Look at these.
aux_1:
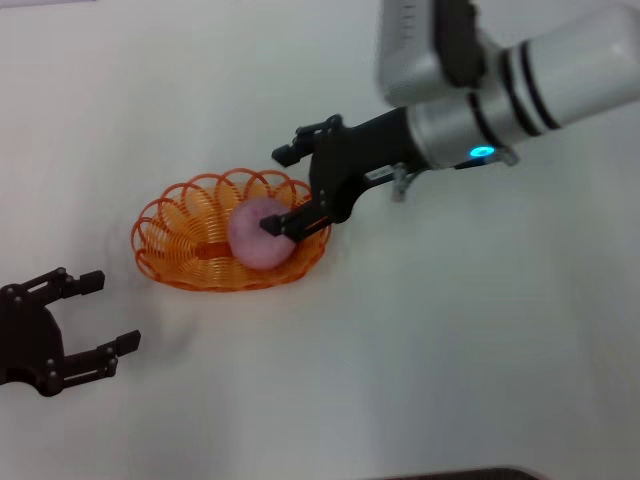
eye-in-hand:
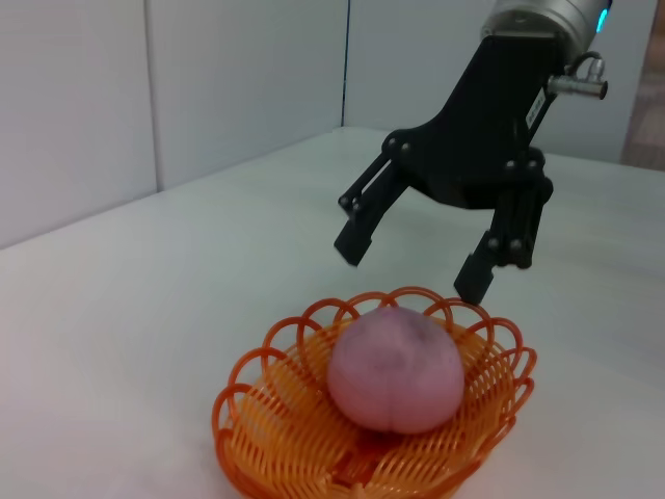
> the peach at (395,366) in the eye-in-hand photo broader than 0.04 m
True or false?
True.
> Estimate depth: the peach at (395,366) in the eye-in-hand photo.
0.269 m.
